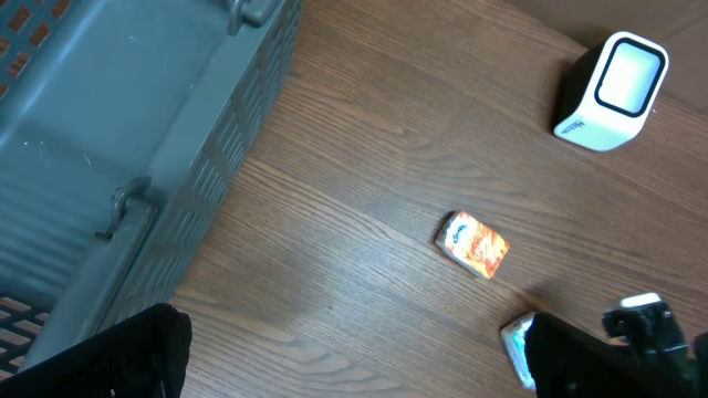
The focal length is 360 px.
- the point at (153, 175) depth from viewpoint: 7.1 in
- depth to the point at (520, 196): 18.6 in
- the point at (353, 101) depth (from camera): 17.9 in
